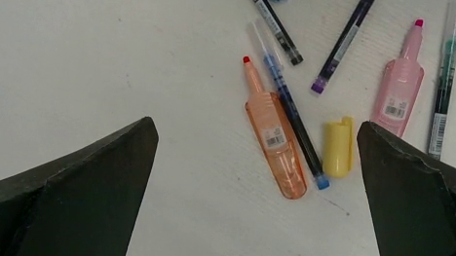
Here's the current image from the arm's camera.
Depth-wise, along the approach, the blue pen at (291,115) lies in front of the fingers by 8.9 cm.
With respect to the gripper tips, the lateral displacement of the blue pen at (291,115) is 2.1 cm right.
